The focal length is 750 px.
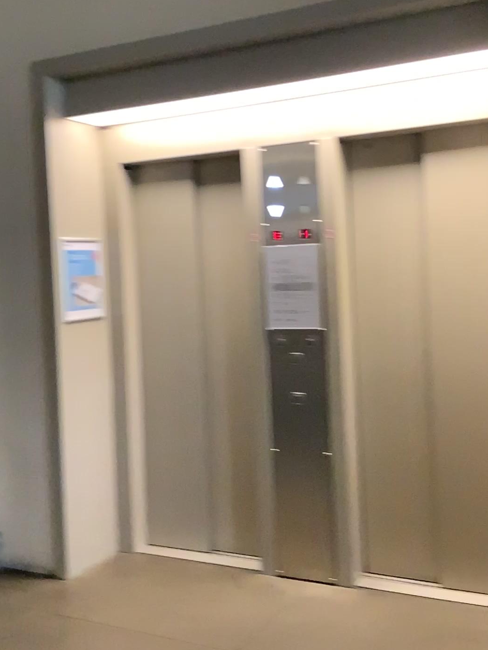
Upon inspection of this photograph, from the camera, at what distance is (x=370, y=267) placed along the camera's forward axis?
3.66 metres

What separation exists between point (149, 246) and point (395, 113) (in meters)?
1.61

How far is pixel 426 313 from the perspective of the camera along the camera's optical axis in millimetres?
3587

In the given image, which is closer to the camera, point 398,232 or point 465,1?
point 465,1

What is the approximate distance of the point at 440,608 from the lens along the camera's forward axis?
3.45m

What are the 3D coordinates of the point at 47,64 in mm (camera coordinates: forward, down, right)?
(3841, -1354, -1019)

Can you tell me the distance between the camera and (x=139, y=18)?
3579 mm

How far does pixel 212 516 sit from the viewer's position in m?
4.27

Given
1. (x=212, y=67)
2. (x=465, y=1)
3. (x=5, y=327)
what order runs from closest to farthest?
(x=465, y=1)
(x=212, y=67)
(x=5, y=327)

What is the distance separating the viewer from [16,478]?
4170mm

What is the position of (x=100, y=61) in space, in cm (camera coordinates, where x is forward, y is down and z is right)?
(370, -132, -72)

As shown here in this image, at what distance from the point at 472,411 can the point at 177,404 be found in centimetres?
163

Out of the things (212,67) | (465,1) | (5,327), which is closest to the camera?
(465,1)

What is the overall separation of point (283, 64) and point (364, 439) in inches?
73.1

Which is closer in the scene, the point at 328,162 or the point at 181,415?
the point at 328,162

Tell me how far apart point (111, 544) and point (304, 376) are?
1.53 m

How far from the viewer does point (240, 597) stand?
12.0 feet

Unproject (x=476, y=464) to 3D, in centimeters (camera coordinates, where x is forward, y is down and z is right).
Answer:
(352, 65, 109)

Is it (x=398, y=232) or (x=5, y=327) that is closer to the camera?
(x=398, y=232)

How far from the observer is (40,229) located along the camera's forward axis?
3.98 m

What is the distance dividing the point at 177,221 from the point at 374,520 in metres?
1.90

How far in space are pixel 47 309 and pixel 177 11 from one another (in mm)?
1663

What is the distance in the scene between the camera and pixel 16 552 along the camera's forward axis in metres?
4.19
